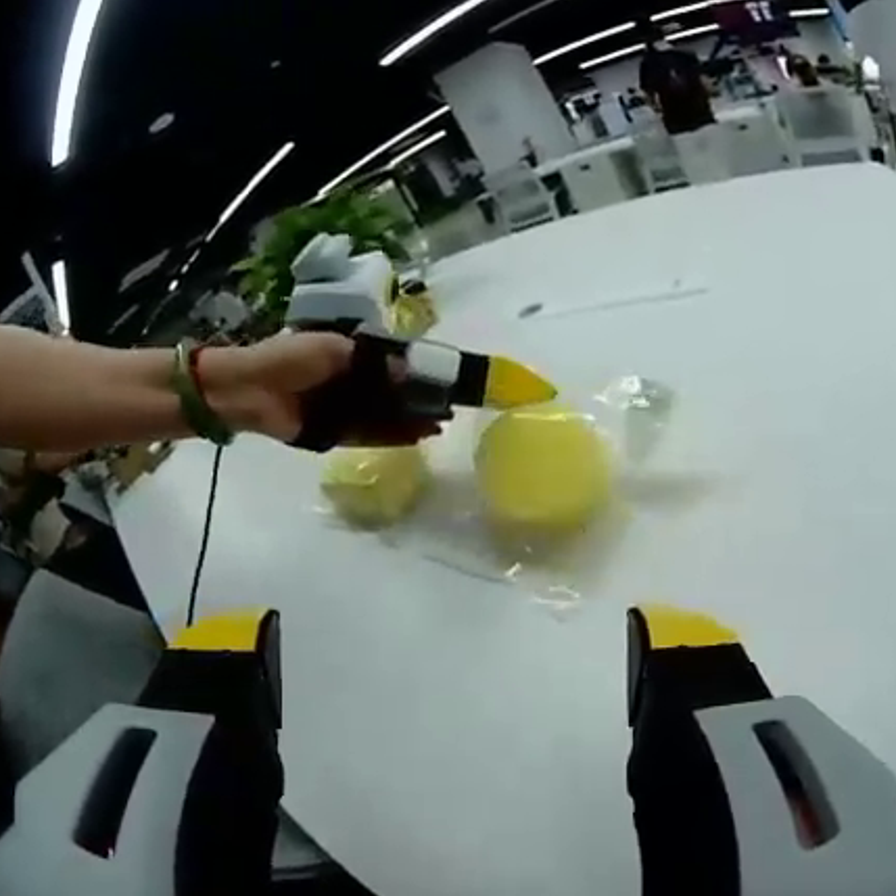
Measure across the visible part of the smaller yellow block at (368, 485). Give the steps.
Actual span ~ 9.3 cm
Opposite edges: (322, 488), (425, 483)
Apparent span = sqrt((425 - 322)**2 + (488 - 483)**2) = 103 px
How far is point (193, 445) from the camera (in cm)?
104.3
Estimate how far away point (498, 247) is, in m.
1.11
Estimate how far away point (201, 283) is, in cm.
502.5
